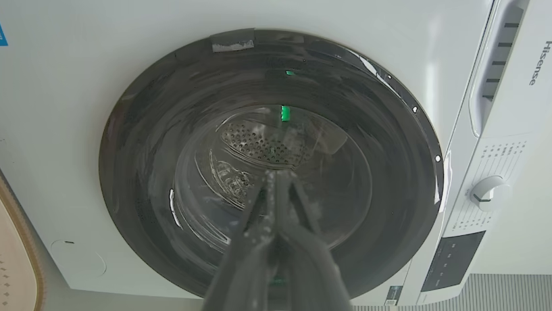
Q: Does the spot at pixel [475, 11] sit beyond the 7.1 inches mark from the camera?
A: yep
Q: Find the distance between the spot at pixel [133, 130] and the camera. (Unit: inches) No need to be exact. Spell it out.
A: eighteen inches
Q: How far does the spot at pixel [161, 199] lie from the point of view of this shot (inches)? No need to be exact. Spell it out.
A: twenty-one inches
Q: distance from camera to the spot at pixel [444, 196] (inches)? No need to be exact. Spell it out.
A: nineteen inches
